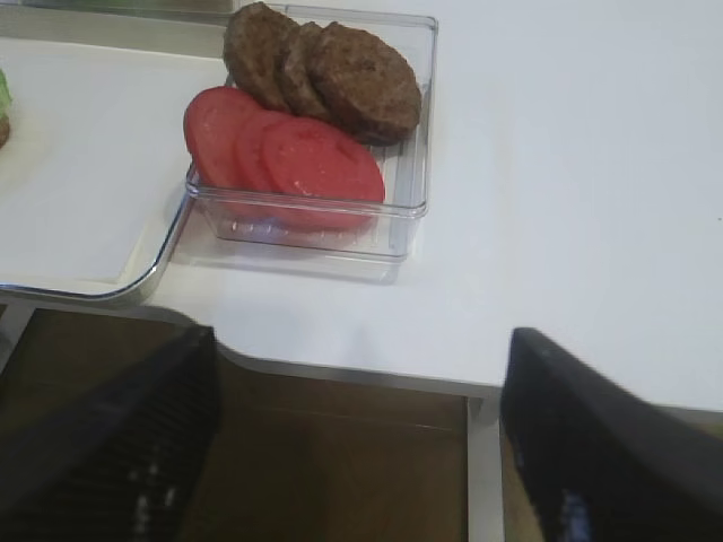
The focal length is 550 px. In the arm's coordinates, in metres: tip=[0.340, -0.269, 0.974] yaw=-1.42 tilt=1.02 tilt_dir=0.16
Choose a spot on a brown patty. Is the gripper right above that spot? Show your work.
Brown patty: pixel (365, 81)
Where the gripper would land: (364, 519)
Gap right in the image: about 0.001 m
Gap up in the image: about 0.267 m
Image right, in the arm's axes = (cos(yaw), sin(yaw)) = (cos(-1.42), sin(-1.42)) = (0.150, -0.989)
Image up, in the arm's axes = (-sin(yaw), cos(yaw)) = (0.989, 0.150)
Move = gap right * image right + gap up * image up = 0.001 * (0.150, -0.989) + 0.267 * (0.989, 0.150) = (0.264, 0.039) m
Target = tip + move = (0.340, -0.269) + (0.264, 0.039) = (0.604, -0.230) m
Length of the move = sqrt(0.264^2 + 0.039^2) = 0.267 m
Lined up (within 0.02 m)? 0.267 >= 0.02, so no
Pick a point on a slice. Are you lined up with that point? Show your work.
Slice: pixel (310, 157)
Where the gripper would land: (364, 519)
Gap right in the image: about -0.033 m
Gap up in the image: about 0.196 m
Image right, in the arm's axes = (cos(yaw), sin(yaw)) = (cos(-1.42), sin(-1.42)) = (0.150, -0.989)
Image up, in the arm's axes = (-sin(yaw), cos(yaw)) = (0.989, 0.150)
Move = gap right * image right + gap up * image up = -0.033 * (0.150, -0.989) + 0.196 * (0.989, 0.150) = (0.189, 0.062) m
Target = tip + move = (0.340, -0.269) + (0.189, 0.062) = (0.529, -0.207) m
Length of the move = sqrt(0.189^2 + 0.062^2) = 0.199 m
Lined up (within 0.02 m)? 0.199 >= 0.02, so no
